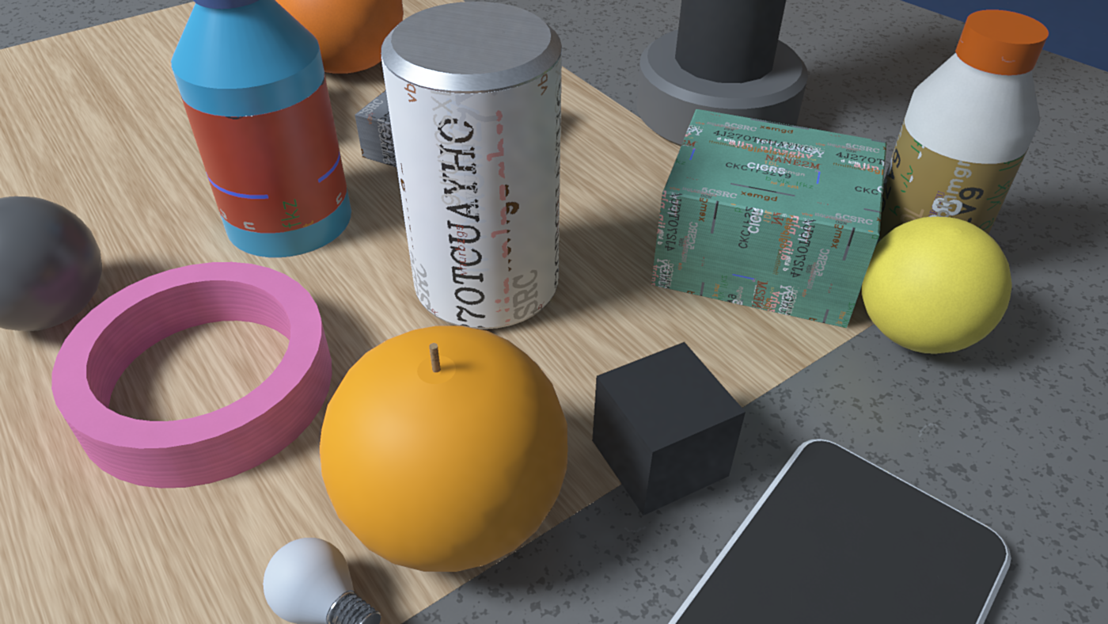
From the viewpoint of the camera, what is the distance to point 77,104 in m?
0.506

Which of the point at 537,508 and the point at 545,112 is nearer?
the point at 537,508

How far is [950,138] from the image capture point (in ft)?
1.129

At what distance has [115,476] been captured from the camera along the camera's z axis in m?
0.313

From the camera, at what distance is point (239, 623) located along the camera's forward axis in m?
0.273

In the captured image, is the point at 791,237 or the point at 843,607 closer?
the point at 843,607

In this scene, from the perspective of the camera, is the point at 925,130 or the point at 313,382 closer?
the point at 313,382

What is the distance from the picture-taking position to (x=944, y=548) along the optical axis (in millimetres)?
286

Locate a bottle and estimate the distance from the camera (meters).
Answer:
(967,126), 0.339 meters

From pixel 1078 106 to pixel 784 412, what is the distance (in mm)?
330

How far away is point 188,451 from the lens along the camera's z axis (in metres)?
0.298

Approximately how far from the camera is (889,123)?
497 millimetres

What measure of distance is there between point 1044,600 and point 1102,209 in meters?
0.248

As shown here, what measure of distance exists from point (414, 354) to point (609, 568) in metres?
0.101

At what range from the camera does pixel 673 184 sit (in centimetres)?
35.9

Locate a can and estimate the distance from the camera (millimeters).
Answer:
(478,157), 305 millimeters

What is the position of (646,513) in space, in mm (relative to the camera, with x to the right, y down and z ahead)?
(33, 72, 304)

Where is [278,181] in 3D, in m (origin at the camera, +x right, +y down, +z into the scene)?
(-0.123, -0.058, 0.377)

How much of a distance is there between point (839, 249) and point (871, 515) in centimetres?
11.0
